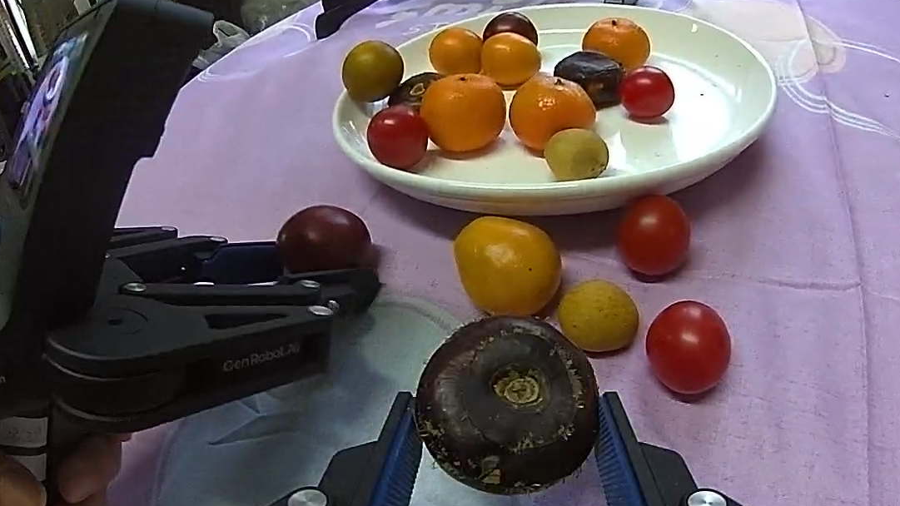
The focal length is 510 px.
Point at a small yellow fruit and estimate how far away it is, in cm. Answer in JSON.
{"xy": [599, 315], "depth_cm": 17.3}
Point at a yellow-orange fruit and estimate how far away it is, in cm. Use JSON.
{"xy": [507, 265], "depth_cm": 18.3}
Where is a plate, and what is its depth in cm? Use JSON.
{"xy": [723, 85], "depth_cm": 28.5}
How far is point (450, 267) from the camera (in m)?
0.223
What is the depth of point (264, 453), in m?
0.171
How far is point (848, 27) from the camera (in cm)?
33.6
